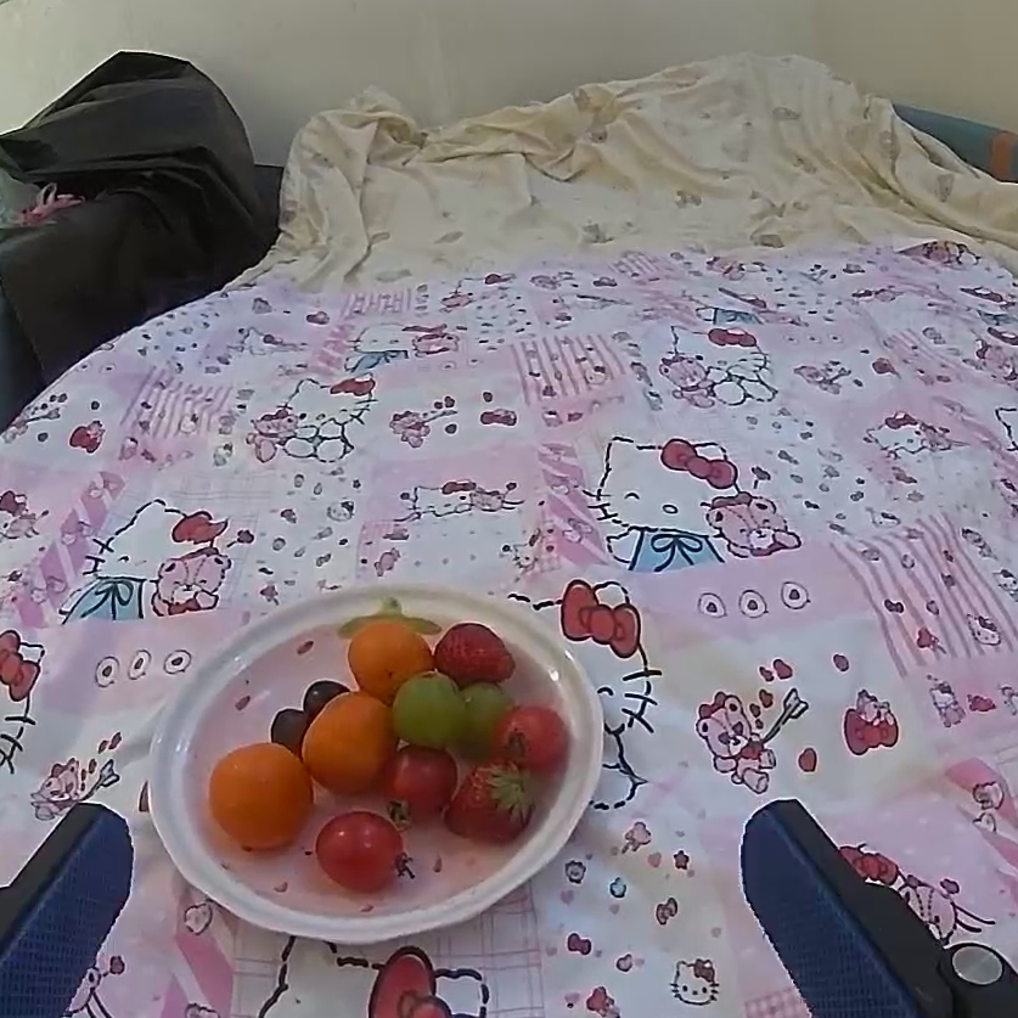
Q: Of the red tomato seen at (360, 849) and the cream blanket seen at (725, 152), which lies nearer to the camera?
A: The red tomato.
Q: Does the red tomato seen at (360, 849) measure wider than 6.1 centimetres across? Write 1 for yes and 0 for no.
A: 0
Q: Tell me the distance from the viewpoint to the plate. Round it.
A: Approximately 36 centimetres.
